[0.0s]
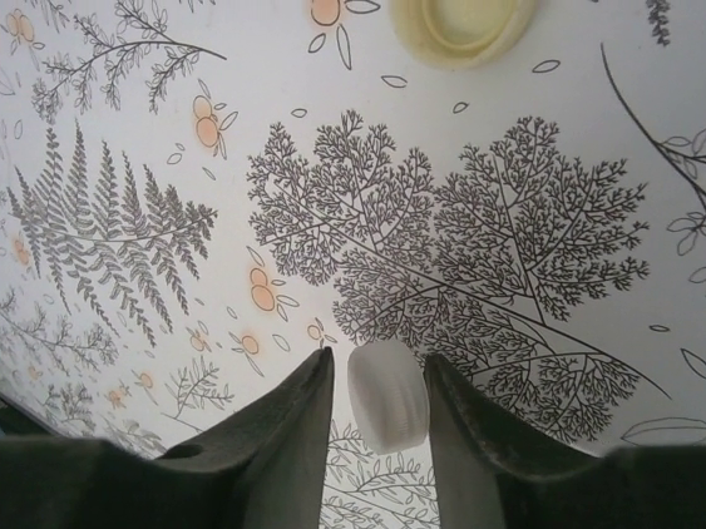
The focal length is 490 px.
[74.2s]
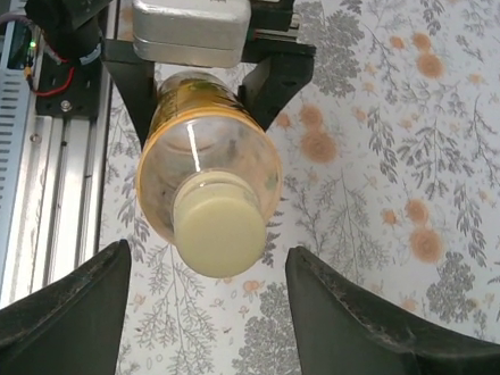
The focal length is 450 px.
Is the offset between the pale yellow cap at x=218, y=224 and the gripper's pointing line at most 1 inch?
yes
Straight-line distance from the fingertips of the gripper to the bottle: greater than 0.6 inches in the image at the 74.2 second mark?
yes
